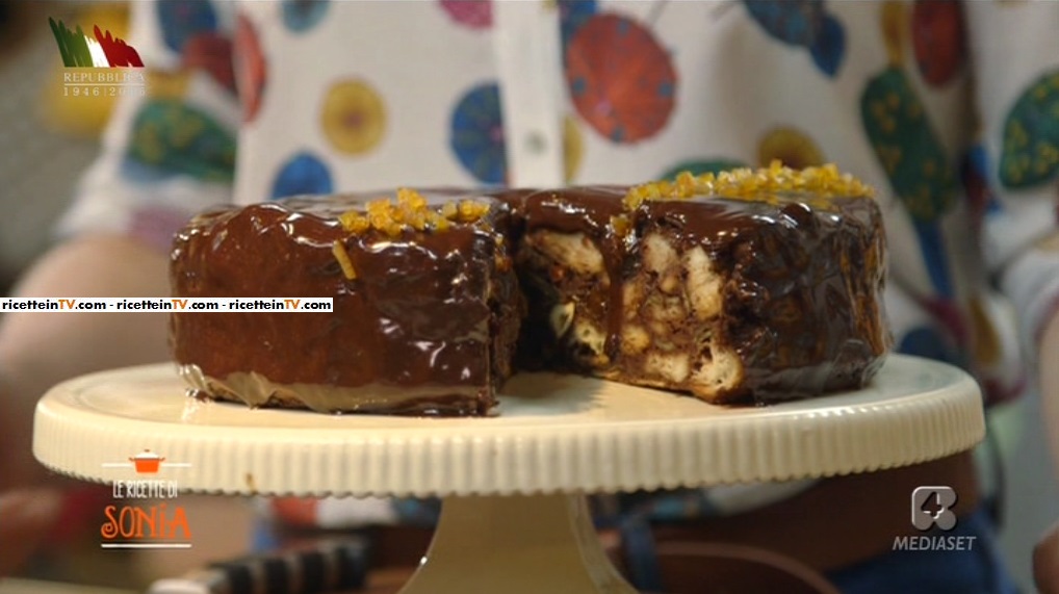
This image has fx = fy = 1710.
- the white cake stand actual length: 10.7 inches.
